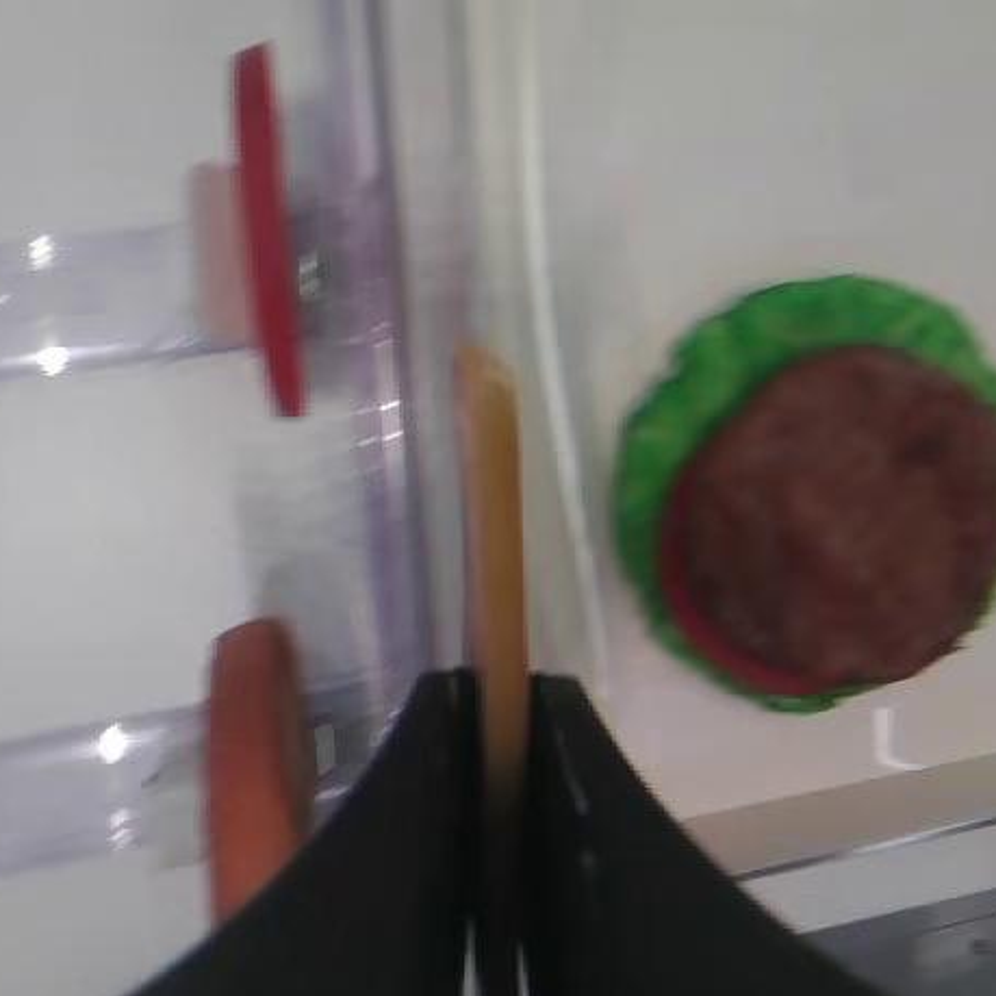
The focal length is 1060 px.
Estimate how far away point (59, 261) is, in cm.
28.5
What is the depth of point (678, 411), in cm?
28.7
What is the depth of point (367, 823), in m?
0.084
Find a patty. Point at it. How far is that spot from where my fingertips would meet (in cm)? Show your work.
Where the fingertips would meet: at (500, 719), depth ≈ 12.1 cm
Patty: at (843, 526), depth ≈ 27.5 cm
Forward = object depth − fingertip depth = 27.5 − 12.1 = 15.4 cm
Right of the fingertips ≈ 9.0 cm
Down from the fingertips ≈ -1.5 cm
Distance = √(forward² + right² + down²) = √(15.4² + 9.0² + (-1.5)²) = 17.9 cm
